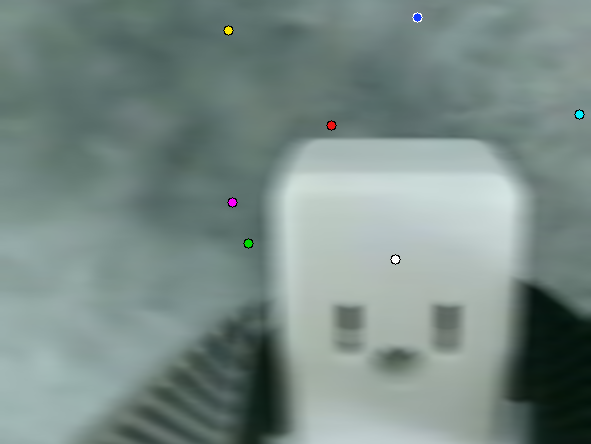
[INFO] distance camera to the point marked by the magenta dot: 4.7 in
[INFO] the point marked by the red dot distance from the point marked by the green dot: 0.9 in
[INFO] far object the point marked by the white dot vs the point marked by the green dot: The point marked by the green dot
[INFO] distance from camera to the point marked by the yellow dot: 4.1 in
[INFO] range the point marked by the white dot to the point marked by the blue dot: 1.2 in
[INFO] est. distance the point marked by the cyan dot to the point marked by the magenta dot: 2.0 in
